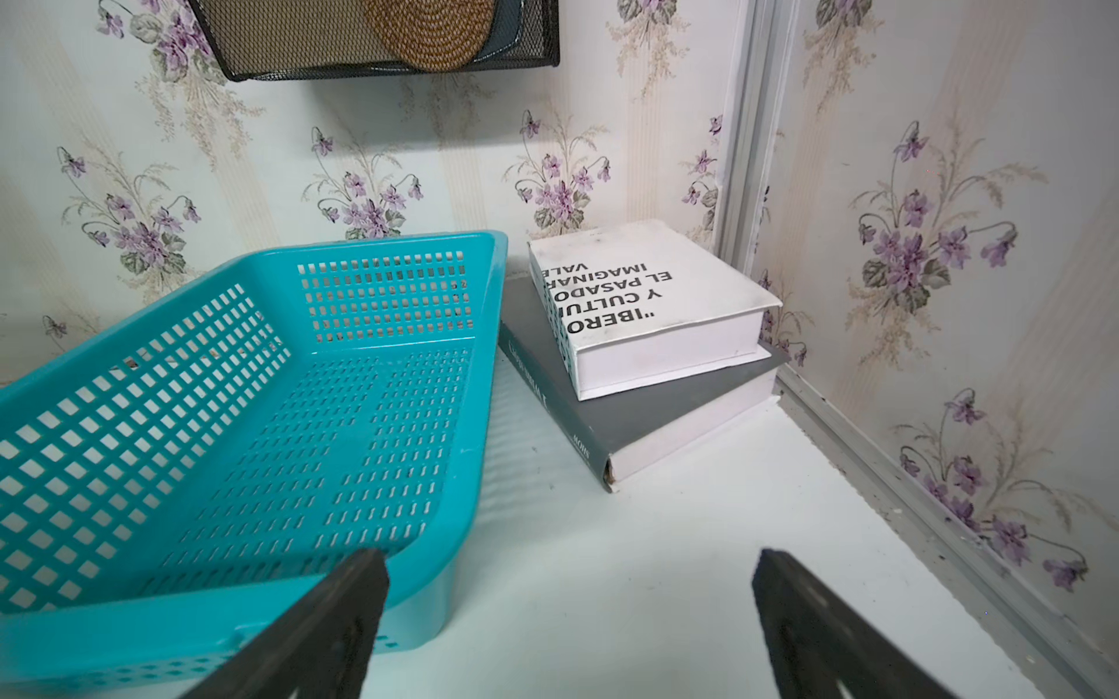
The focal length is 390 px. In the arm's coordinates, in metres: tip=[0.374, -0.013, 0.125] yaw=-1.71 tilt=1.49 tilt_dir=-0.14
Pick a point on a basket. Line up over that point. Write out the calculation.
Basket: at (387, 290)
Spot straight below the gripper: below the image
Offset right in the image ≈ -0.190 m
Offset up in the image ≈ 0.322 m
Image right, in the arm's axes = (cos(yaw), sin(yaw)) = (cos(-1.71), sin(-1.71)) = (-0.139, -0.990)
Image up, in the arm's axes = (-sin(yaw), cos(yaw)) = (0.990, -0.139)
Move = offset right × image right + offset up × image up = -0.190 × (-0.139, -0.990) + 0.322 × (0.990, -0.139) = (0.345, 0.143) m
Goal = tip + move = (0.374, -0.013) + (0.345, 0.143) = (0.719, 0.130) m
Distance to move = √(0.345² + 0.143²) = 0.373 m
Lined up already (within 0.02 m)? 0.373 ≥ 0.02, so no
